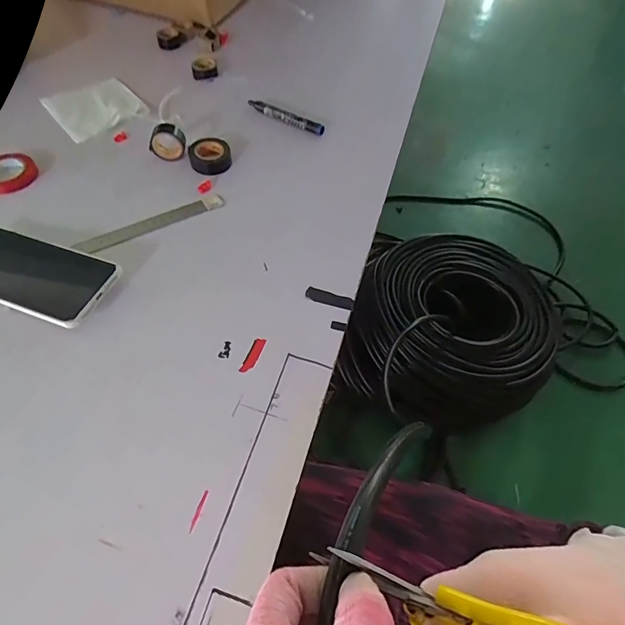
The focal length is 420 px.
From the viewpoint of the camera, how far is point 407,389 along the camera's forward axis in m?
1.020

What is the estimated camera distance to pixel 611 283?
146.1 cm

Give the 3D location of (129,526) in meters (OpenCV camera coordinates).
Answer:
(-0.222, 0.260, 0.508)

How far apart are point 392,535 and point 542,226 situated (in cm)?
152.9

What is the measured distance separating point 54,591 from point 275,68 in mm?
934

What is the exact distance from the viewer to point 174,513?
20.69 inches

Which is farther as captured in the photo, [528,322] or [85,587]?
[528,322]

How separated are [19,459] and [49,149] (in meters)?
0.390

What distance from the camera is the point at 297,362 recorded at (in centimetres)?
38.8

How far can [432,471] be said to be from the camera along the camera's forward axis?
1041mm

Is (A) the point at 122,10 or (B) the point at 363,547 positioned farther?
(A) the point at 122,10

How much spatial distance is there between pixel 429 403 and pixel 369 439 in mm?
177

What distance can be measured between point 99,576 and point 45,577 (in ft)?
0.173

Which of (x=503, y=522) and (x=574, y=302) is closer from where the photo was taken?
(x=503, y=522)

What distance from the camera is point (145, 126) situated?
565 mm

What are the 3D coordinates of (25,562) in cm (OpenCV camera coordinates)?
(-31.1, 27.0, 45.2)

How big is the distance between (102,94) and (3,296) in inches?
14.34

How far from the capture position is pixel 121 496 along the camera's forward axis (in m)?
0.520

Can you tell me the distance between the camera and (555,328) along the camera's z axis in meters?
1.251

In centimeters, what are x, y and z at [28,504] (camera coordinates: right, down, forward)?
(-32.7, 22.0, 47.9)

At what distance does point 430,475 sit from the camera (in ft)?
3.412

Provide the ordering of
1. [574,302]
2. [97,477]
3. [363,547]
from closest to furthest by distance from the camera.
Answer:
[363,547] < [97,477] < [574,302]

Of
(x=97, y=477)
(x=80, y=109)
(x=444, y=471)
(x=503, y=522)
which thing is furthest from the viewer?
(x=444, y=471)
